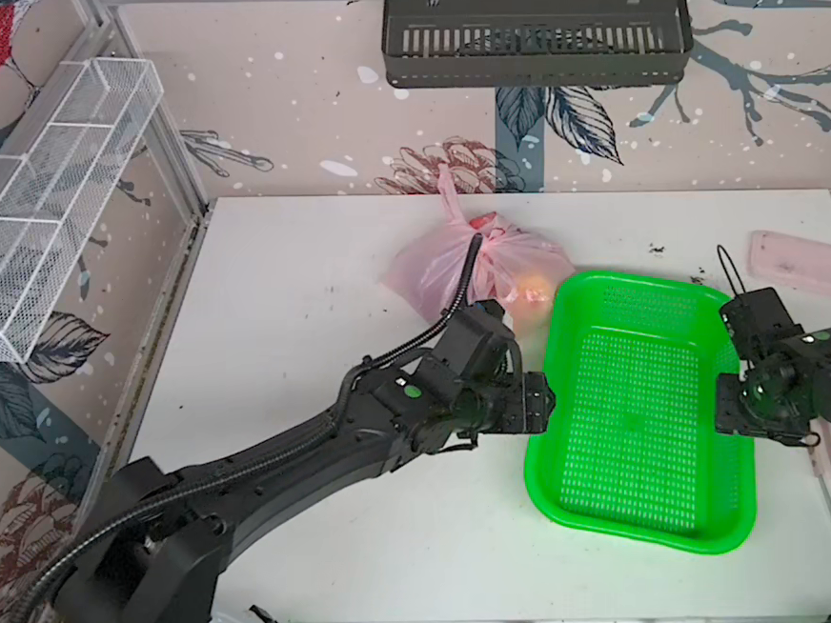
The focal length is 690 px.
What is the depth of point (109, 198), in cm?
82.7
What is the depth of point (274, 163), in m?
1.244
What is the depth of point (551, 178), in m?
1.275
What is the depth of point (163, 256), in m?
1.202
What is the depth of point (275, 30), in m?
1.038
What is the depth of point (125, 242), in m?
1.095
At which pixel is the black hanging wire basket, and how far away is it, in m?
(434, 35), 0.974 m
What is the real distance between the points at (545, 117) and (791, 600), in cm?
78.4
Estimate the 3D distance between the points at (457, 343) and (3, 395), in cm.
56.7
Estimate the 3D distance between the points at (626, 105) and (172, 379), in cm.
83.4
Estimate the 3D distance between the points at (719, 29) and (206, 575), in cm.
98.1
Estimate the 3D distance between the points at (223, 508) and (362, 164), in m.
0.865
